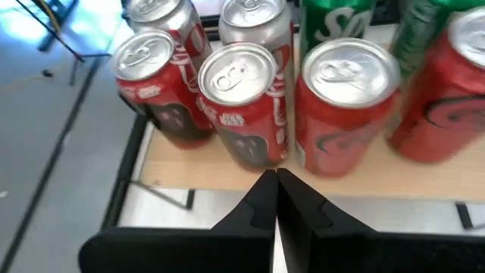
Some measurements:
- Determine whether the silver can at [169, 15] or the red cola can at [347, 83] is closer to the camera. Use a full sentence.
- Of the silver can at [169, 15] and the red cola can at [347, 83], the shallower in depth is the red cola can.
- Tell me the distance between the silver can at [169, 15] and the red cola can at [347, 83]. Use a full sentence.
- Going straight from the silver can at [169, 15] to the red cola can at [347, 83] covers 16.5 cm.
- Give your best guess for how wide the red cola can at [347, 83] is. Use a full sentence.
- The red cola can at [347, 83] is approximately 5.8 cm in width.
